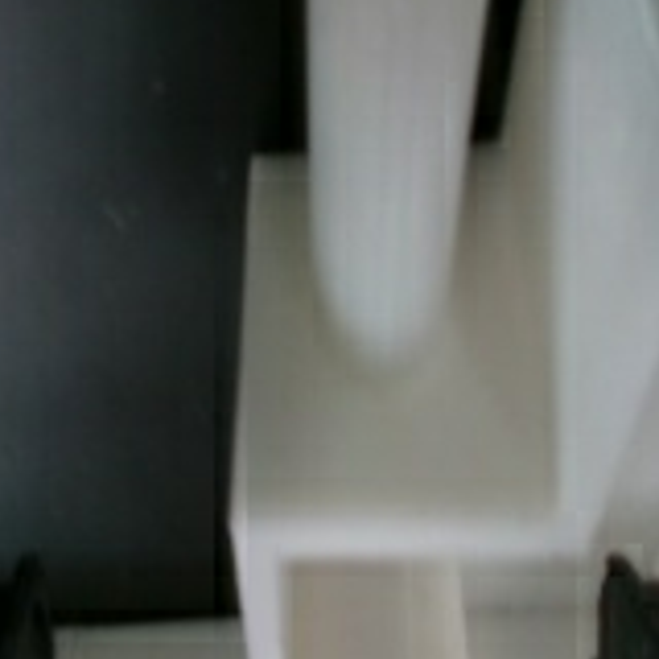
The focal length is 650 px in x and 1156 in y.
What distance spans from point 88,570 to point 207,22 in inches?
3.34

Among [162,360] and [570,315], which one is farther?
[162,360]

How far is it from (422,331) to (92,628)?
10.6cm

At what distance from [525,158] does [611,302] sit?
19 millimetres

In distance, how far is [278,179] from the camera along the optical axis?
3.24 inches

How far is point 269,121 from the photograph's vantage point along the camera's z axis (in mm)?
81

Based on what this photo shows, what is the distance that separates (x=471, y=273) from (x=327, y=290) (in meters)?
0.018

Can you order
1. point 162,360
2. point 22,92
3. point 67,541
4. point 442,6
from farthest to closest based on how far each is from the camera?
point 67,541
point 162,360
point 22,92
point 442,6

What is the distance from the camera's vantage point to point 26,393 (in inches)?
4.17

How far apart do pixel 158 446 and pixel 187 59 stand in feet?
0.163

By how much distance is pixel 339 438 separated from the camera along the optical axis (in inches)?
2.68

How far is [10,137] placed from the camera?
81mm

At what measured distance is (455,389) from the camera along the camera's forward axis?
0.229 feet

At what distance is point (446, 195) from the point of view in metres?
0.062

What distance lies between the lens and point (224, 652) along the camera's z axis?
5.59 inches

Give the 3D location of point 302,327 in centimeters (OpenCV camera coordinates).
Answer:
(-0.3, 0.0, 7.3)

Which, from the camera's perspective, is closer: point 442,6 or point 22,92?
point 442,6

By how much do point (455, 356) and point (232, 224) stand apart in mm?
34

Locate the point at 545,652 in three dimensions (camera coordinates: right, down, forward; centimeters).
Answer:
(4.4, 3.7, 13.8)

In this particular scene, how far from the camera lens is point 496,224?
77 mm

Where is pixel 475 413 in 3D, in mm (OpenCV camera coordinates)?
(15, 5, 69)

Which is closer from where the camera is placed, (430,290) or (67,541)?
(430,290)

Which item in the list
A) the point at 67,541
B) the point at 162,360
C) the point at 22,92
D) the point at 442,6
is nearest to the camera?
the point at 442,6
